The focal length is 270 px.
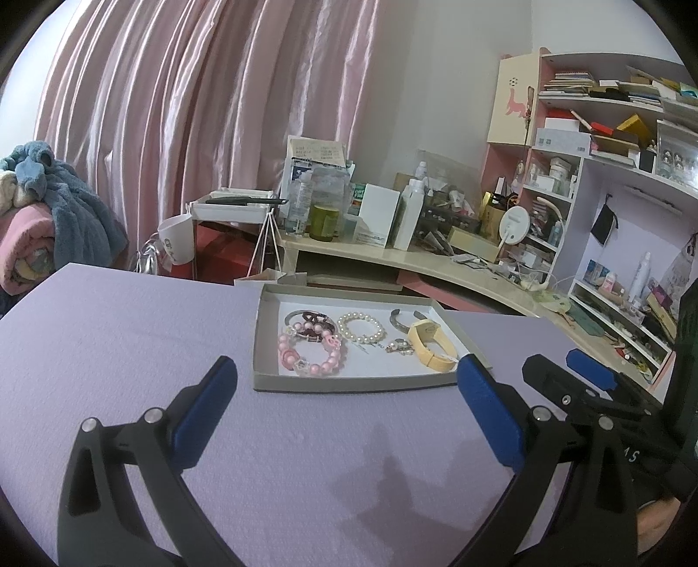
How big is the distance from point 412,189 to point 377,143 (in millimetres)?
249

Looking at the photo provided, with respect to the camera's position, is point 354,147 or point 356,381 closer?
point 356,381

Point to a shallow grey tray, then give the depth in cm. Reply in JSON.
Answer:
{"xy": [349, 384], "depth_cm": 25.9}

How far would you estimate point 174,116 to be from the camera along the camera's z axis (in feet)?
2.17

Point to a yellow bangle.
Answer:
[432,345]

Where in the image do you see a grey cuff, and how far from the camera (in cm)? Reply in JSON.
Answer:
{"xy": [404, 316], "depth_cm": 44.0}

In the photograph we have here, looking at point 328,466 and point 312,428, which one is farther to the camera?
point 312,428

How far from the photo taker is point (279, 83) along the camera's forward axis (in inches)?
31.39

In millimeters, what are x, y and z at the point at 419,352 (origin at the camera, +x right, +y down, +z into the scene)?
(96, 90, 340)

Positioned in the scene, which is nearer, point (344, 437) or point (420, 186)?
point (344, 437)

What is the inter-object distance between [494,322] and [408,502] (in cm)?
43.8

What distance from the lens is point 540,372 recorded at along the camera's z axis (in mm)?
116

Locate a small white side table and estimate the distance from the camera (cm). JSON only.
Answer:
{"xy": [231, 210], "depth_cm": 59.5}

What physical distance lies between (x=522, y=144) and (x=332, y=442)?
4.171 ft

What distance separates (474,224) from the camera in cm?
111.7

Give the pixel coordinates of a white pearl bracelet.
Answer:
[362,327]

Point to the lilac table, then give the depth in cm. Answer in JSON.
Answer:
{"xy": [131, 349], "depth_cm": 22.8}

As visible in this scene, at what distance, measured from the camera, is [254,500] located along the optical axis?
0.14 meters

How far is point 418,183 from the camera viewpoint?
3.227 feet

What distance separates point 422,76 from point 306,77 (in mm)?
514

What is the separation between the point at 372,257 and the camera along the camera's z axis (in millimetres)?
757

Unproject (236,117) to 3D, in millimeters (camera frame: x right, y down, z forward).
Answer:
(-403, -603, 770)

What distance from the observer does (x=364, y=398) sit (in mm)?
264
